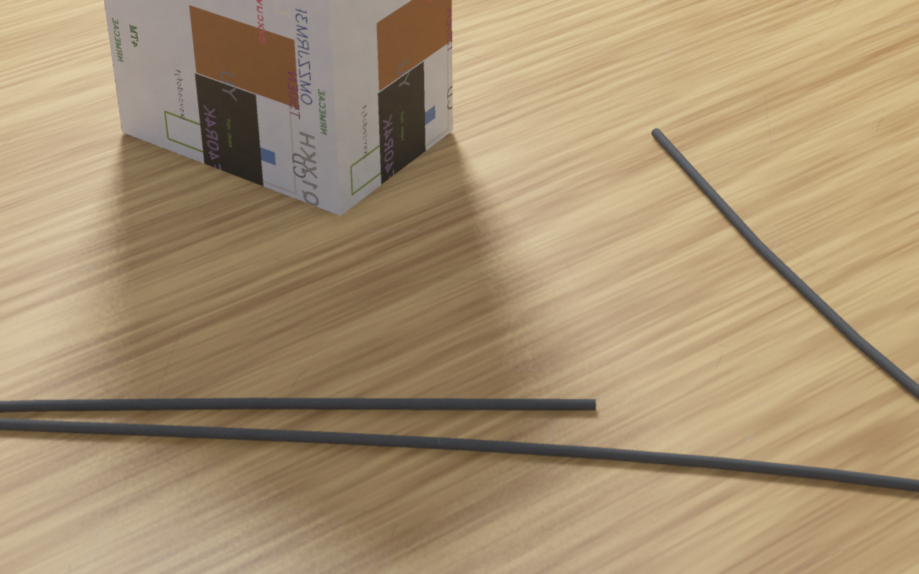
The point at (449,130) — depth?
57.0 cm
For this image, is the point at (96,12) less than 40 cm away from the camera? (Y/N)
N
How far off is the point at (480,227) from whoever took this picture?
52.8 cm
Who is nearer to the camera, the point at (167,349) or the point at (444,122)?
the point at (167,349)
